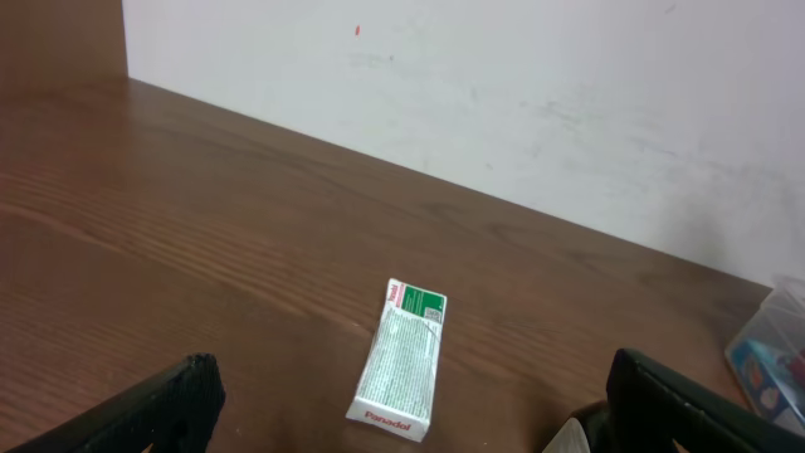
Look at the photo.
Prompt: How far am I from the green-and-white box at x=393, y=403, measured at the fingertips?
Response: The green-and-white box is located 17.2 centimetres from the end effector's fingertips.

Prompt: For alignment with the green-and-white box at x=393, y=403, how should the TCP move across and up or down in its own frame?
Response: The in-plane displacement from the gripper axis to the green-and-white box at x=393, y=403 amounts to 0.8 centimetres to the left and 13.5 centimetres down.

